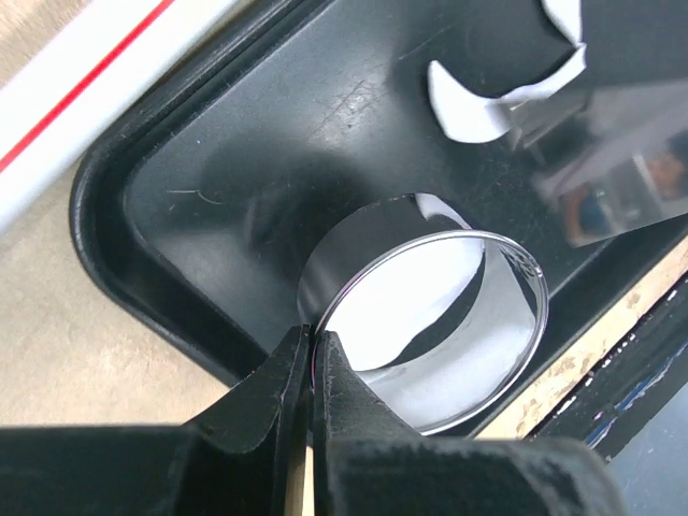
For the curved white dough scrap at pixel (x=478, y=102) versus the black tray at pixel (x=199, y=183), closer to the camera is the black tray.
The image puts the dumpling wrapper at pixel (x=403, y=313) at a depth of 0.158 m.
From where the picture was taken, point (x=527, y=492) is about 0.031 m away.
